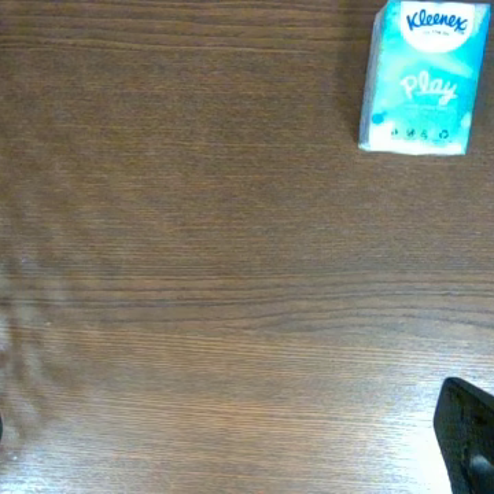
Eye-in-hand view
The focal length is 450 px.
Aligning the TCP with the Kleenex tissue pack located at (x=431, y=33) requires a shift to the right.
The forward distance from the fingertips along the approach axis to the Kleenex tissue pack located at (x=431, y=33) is 7.1 inches.
